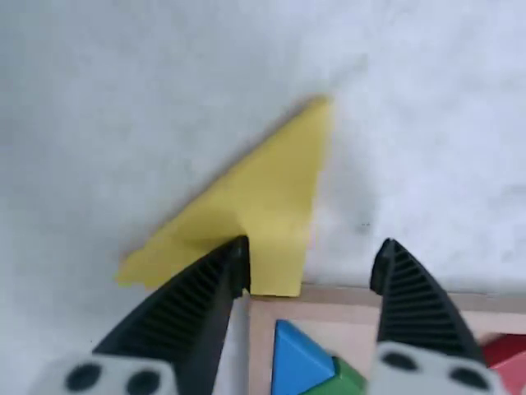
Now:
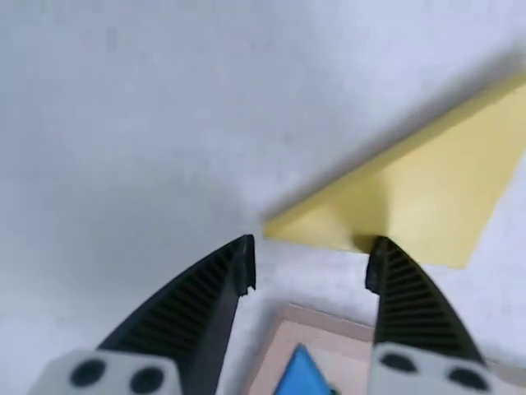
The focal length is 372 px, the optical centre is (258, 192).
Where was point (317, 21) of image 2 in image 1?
out of view
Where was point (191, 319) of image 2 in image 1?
on the gripper
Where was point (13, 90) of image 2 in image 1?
out of view
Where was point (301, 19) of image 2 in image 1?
out of view
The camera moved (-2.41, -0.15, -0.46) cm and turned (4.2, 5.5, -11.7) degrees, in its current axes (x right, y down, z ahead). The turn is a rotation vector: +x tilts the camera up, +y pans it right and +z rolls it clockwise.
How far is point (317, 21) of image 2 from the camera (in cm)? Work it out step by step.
Same point in image 1: out of view, so can't triangulate
Estimated depth: about 12.5 cm
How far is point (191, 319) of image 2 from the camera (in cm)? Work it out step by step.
Same point in image 1: it moves with the camera, so can't triangulate
Estimated depth: about 9.4 cm
